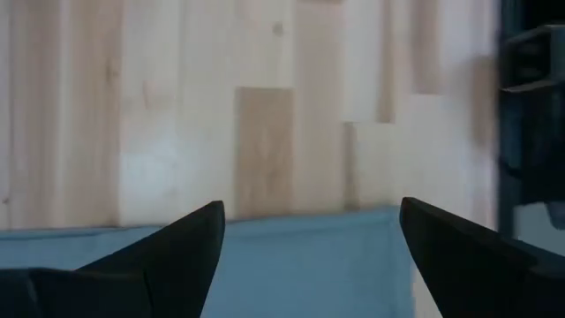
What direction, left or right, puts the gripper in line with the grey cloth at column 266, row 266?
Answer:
left
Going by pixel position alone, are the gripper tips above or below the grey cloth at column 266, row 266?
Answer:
above
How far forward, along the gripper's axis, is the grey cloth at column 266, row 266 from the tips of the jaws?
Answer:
3.2 in
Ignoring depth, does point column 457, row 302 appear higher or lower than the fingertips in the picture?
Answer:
lower
